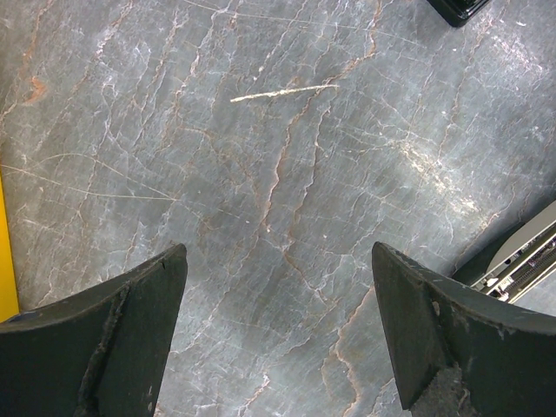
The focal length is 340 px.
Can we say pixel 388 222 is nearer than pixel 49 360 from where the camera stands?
No

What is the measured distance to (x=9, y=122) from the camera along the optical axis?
230 millimetres

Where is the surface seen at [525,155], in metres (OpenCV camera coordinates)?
(0.152, -0.034, 0.212)

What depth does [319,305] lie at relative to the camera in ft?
0.735

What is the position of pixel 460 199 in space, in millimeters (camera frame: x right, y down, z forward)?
(113, -6, 215)

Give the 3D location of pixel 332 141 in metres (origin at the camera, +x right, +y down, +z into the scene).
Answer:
(0.031, -0.044, 0.218)

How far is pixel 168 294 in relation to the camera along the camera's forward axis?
0.125 m

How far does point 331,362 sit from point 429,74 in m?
0.197

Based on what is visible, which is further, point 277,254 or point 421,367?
point 277,254

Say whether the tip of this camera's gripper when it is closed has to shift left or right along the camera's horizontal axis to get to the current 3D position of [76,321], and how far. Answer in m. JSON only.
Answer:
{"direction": "left", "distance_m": 0.041}

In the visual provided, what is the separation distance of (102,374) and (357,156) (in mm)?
180

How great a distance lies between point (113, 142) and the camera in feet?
0.743

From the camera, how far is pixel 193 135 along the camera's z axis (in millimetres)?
223

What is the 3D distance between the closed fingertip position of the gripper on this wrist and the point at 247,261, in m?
0.081

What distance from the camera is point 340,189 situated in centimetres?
22.0

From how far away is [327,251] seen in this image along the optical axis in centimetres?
22.2

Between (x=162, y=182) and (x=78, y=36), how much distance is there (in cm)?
11.2

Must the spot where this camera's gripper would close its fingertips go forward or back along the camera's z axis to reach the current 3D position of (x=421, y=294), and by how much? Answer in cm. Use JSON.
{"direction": "back", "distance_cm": 5.3}

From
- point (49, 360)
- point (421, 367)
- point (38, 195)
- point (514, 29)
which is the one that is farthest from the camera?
point (38, 195)

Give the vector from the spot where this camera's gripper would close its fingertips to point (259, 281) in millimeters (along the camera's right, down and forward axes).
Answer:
(-14, 28, 76)

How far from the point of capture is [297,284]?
0.736 ft

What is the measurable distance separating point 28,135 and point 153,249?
11.6cm

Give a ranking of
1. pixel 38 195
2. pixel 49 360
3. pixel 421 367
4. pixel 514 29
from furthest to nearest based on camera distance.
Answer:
pixel 38 195, pixel 514 29, pixel 421 367, pixel 49 360

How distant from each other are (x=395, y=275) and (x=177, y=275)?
8.4 centimetres

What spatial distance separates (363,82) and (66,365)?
0.683ft

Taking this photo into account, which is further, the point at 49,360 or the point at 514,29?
the point at 514,29

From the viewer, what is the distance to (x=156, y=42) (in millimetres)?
222
